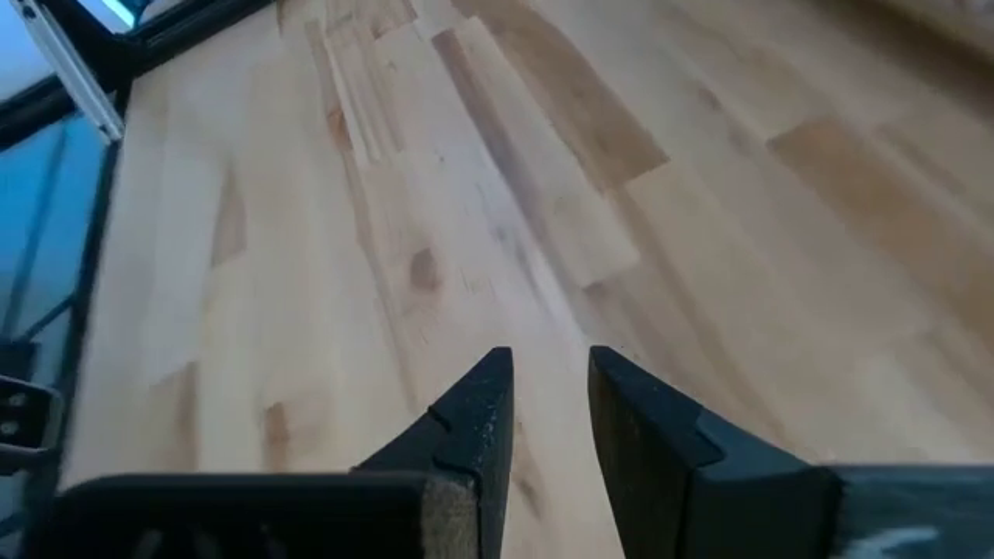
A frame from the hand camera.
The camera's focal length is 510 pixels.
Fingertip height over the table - 5 inches
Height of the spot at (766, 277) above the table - 0 inches
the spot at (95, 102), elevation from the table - 1 inch
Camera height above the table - 9 inches
